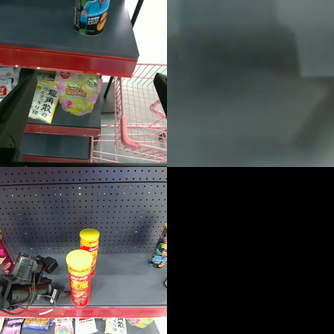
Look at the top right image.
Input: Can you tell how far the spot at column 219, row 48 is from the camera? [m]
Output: 0.157 m.
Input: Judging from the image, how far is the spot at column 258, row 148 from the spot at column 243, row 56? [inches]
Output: 1.7 in.
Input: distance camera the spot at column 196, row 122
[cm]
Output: 15.3 cm.
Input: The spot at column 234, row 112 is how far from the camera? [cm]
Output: 15.3 cm.
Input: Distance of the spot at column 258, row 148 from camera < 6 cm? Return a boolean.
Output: False
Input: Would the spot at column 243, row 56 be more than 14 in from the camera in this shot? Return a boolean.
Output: False
